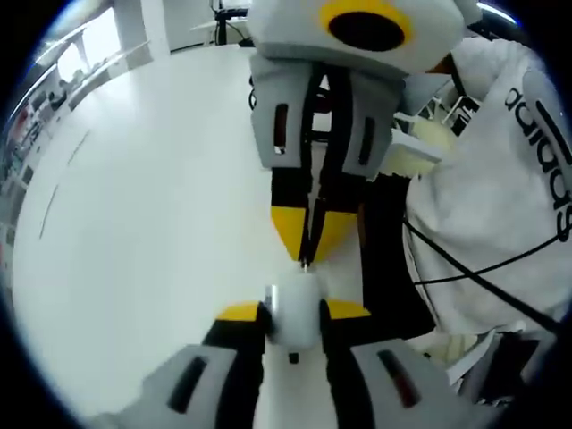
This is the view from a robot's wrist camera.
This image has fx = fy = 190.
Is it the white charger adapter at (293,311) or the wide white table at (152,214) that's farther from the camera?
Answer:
wide white table
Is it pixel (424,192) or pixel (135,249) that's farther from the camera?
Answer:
pixel (424,192)
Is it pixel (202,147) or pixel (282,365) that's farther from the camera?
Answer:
pixel (202,147)
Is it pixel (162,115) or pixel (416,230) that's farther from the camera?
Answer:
pixel (416,230)
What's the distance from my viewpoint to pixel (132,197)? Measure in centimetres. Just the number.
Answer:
15.9
